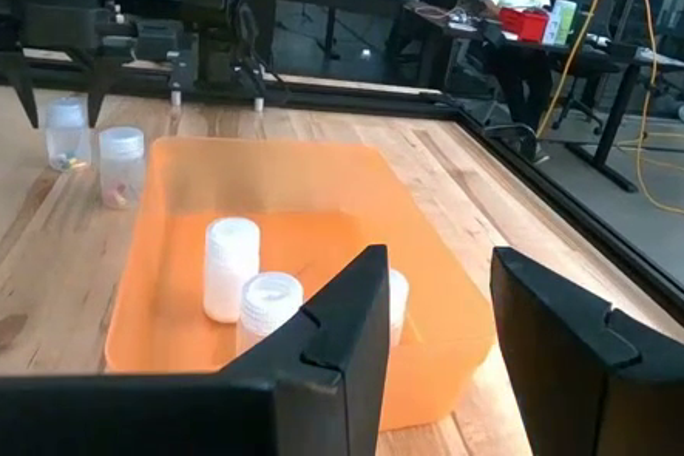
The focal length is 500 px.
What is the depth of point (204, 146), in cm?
41.1
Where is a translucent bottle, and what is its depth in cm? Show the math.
Pixel: (70, 146)
Opposite edges: (65, 98), (70, 169)
Size in pixels = √((70 - 65)² + (169 - 98)²) = 71 px
Real size ≈ 6.4 cm
Depth = focal length · real size / size in pixels = 500 · 6.4 / 71 = 45.1 cm
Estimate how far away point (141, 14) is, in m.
1.13
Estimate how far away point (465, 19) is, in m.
2.57
